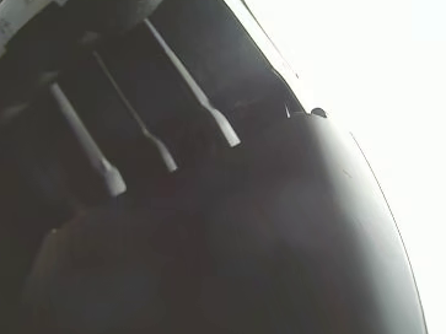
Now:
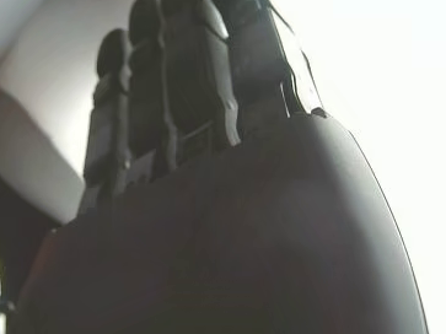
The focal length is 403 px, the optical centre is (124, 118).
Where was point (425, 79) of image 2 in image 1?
out of view
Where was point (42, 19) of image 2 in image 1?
out of view
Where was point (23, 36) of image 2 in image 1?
out of view
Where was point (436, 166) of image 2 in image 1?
out of view
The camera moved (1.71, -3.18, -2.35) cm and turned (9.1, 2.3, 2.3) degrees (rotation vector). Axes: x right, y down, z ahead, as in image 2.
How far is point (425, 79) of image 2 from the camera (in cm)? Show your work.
Match in image 1: out of view, so can't triangulate
Depth by eye ≈ 34.2 cm
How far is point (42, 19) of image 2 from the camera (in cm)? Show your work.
Match in image 1: out of view, so can't triangulate
Depth by eye ≈ 42.1 cm
